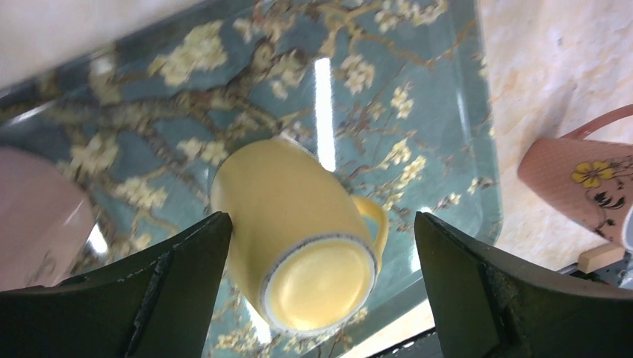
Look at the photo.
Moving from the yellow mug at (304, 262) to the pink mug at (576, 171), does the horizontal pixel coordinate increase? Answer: Yes
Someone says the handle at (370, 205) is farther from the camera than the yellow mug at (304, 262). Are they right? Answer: Yes
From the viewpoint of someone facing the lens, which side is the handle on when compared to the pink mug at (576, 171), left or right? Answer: Right
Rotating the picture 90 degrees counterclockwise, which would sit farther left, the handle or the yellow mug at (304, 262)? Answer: The handle
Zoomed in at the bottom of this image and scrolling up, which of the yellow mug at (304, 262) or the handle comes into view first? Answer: The yellow mug
